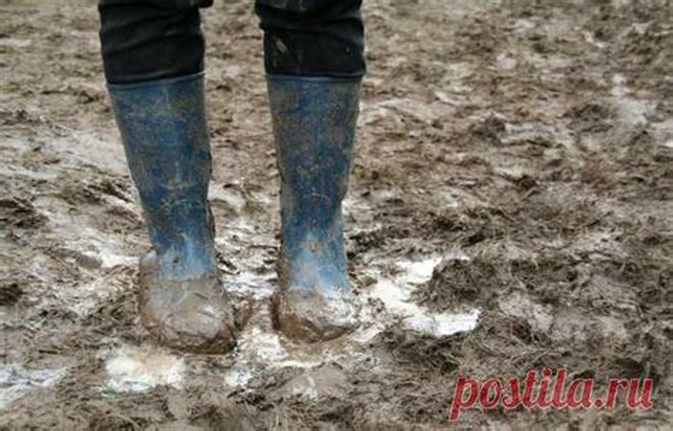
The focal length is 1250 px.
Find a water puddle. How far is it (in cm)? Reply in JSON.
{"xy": [142, 369], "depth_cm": 161.7}
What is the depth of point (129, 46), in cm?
158.8
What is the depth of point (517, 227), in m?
2.030
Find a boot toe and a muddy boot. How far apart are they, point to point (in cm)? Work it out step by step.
Boot toe: at (188, 314), depth: about 165.2 cm
Muddy boot: at (175, 213), depth: about 167.4 cm
Difference in the image plane: about 13.4 cm
Depth difference = 167.4 - 165.2 = 2.2 cm
Distance = sqrt(difference in the image plane^2 + depth difference^2) = sqrt(13.4^2 + 2.2^2) = 13.6 cm
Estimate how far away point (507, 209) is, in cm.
211.1
